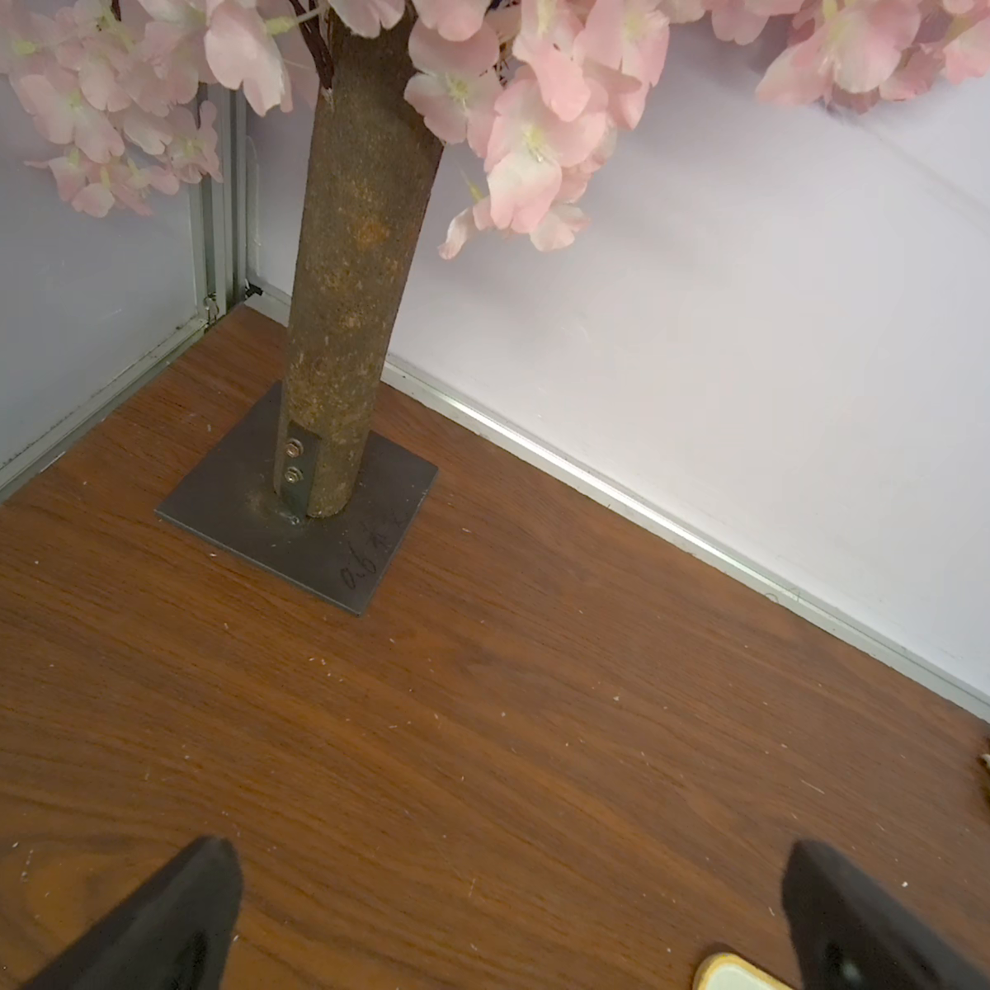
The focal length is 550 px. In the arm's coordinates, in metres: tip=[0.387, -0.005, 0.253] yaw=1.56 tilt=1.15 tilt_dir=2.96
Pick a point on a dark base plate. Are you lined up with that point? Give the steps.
Dark base plate: pixel (307, 514)
Going straight down, the gripper lands at: (335, 937)
Error right in the image ≈ -0.061 m
Error up in the image ≈ 0.224 m
Image right, in the arm's axes = (cos(yaw), sin(yaw)) = (cos(1.56), sin(1.56)) = (0.011, 1.000)
Image up, in the arm's axes = (-sin(yaw), cos(yaw)) = (-1.000, 0.011)
Move = error right × image right + error up × image up = -0.061 × (0.011, 1.000) + 0.224 × (-1.000, 0.011) = (-0.225, -0.059) m
Target = tip + move = (0.387, -0.005) + (-0.225, -0.059) = (0.162, -0.064) m
Length of the move = √((-0.225)² + (-0.059)²) = 0.233 m
Lined up (within 0.02 m)? 0.233 ≥ 0.02, so no
